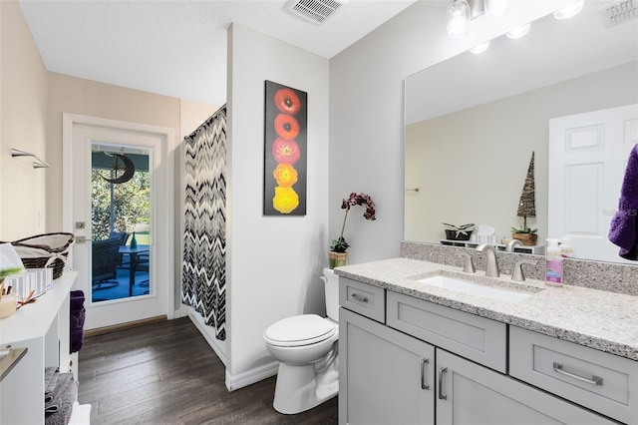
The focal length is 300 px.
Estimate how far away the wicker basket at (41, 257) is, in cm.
140.4
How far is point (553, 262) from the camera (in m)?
1.23
